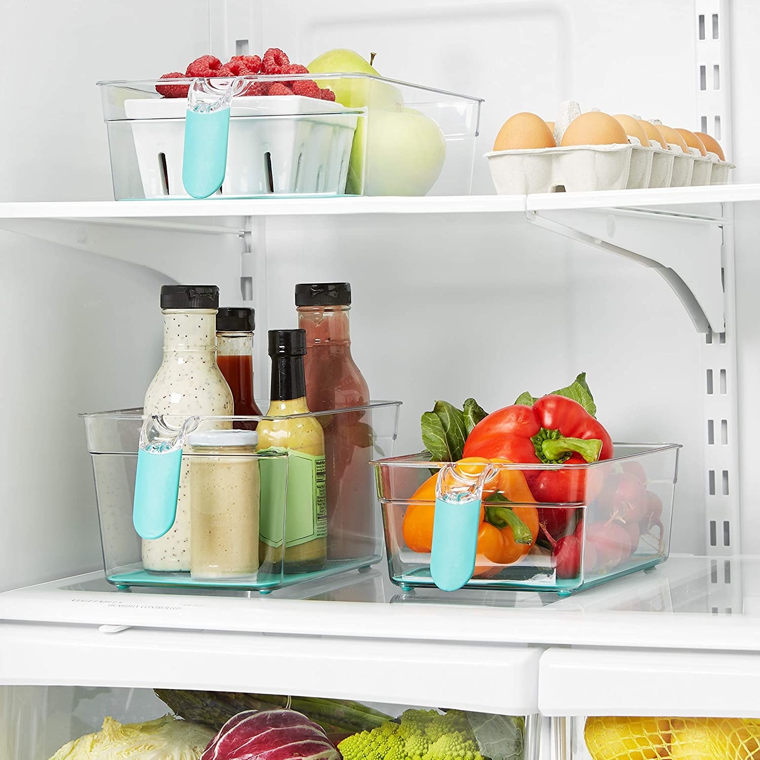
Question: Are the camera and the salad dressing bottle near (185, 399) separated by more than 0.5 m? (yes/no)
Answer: yes

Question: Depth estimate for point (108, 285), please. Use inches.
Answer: 53.4 in

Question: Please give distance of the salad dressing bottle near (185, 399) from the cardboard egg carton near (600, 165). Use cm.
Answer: 34.3 cm

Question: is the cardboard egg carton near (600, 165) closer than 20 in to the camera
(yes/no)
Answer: no

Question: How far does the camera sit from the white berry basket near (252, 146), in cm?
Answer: 120.9 cm

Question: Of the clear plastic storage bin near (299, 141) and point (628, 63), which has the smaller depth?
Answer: the clear plastic storage bin near (299, 141)

